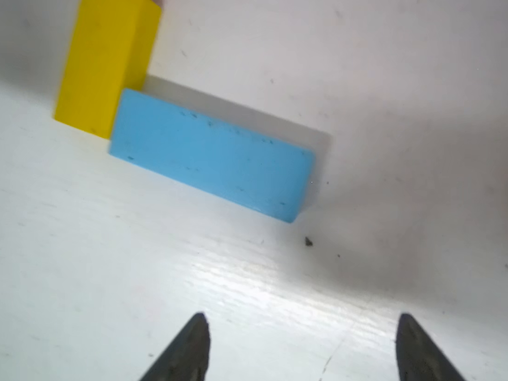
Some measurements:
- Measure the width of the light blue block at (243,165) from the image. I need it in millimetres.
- Roughly 28 mm.
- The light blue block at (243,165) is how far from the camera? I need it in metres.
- That's 0.128 m.
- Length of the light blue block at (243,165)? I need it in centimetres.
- 8.7 cm or so.
